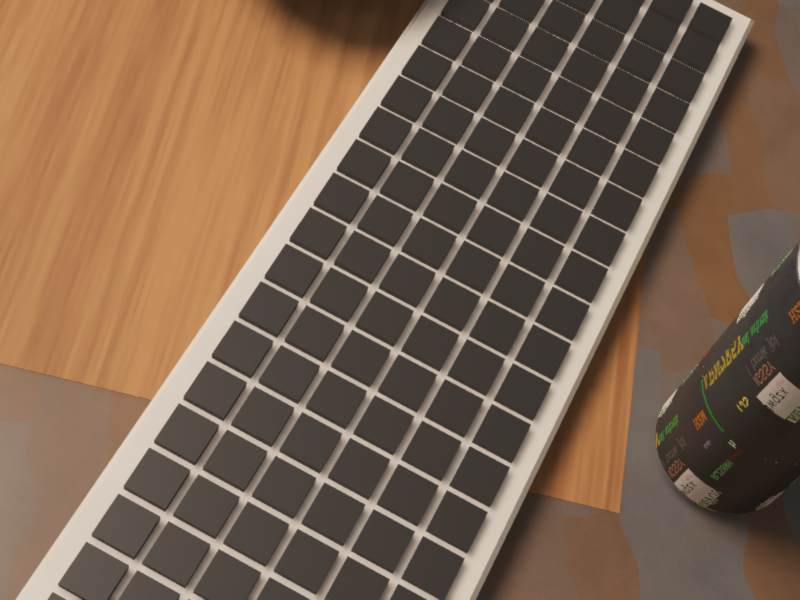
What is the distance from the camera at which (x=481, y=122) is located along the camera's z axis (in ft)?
1.781

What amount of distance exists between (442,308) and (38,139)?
17.2 centimetres

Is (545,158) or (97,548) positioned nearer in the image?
(97,548)

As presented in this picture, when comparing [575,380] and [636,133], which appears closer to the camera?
[575,380]

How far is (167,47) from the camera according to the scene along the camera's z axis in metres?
0.555

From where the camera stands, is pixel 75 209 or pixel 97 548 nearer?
pixel 97 548

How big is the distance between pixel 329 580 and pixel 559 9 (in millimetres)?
273

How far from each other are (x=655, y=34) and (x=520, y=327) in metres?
0.164

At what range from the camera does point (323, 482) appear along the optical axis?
46.0 cm

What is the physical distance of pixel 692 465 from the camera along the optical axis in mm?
477

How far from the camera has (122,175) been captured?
0.522 meters

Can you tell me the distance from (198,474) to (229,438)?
17 millimetres

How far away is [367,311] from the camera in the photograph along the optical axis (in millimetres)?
492

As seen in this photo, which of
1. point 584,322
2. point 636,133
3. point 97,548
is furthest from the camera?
point 636,133

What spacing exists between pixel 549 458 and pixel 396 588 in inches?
3.33

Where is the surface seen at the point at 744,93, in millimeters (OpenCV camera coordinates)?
(153, -92, 598)

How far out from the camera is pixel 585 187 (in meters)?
0.536

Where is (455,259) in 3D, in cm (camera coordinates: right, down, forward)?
(2.1, -1.5, 50.9)

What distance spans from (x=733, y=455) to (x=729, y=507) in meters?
0.038

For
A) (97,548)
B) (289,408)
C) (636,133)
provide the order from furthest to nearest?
1. (636,133)
2. (289,408)
3. (97,548)

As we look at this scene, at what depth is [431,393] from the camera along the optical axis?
1.585 feet

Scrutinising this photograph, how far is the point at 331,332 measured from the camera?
48.5 centimetres

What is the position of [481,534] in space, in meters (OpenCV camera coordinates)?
(0.028, 0.080, 0.460)
